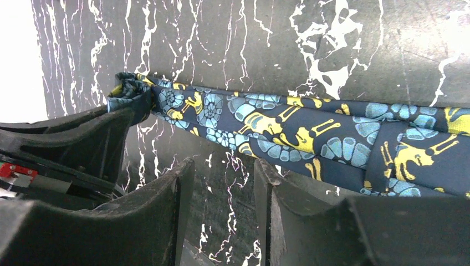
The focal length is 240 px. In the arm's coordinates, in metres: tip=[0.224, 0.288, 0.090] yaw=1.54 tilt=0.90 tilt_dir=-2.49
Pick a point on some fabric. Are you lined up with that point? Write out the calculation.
Fabric: at (379, 149)
Where the gripper would land if it went straight down: (273, 143)
Error right in the picture ≈ 0.077 m
Error up in the picture ≈ 0.009 m, after correcting for the viewing angle (in raw pixels, the point is below the landing spot)
Picture right, in the arm's axes = (cos(yaw), sin(yaw)) = (cos(1.54), sin(1.54)) = (0.031, 1.000)
Picture up, in the arm's axes = (-sin(yaw), cos(yaw)) = (-1.000, 0.031)
Move = error right × picture right + error up × picture up = 0.077 × (0.031, 1.000) + 0.009 × (-1.000, 0.031) = (-0.007, 0.077) m
Target = tip + move = (0.224, 0.288) + (-0.007, 0.077) = (0.217, 0.365) m
Length of the move = √((-0.007)² + 0.077²) = 0.077 m
Lined up (within 0.02 m)? 0.077 ≥ 0.02, so no
